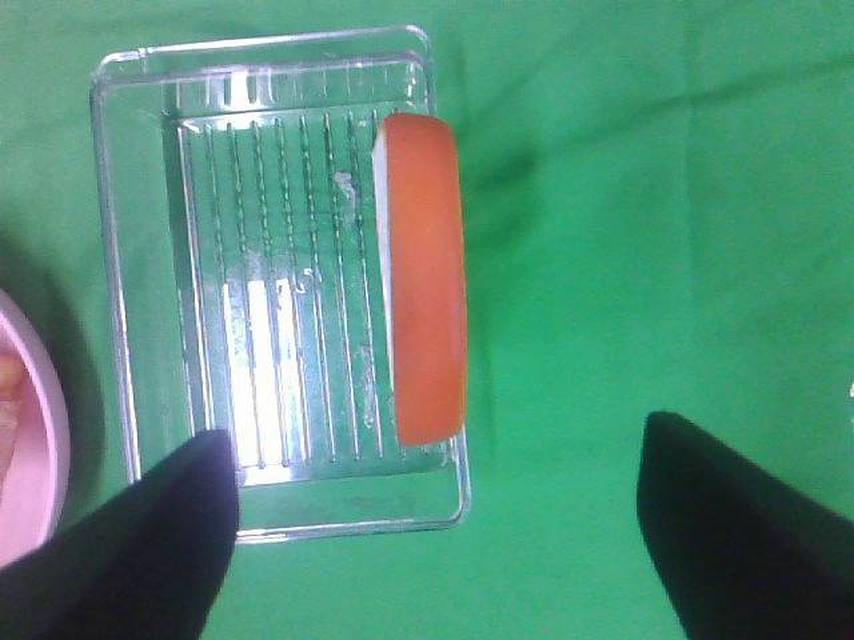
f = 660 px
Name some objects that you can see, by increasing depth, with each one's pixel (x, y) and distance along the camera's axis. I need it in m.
brown food item: [11, 367]; 0.297 m
pink bowl: [36, 480]; 0.299 m

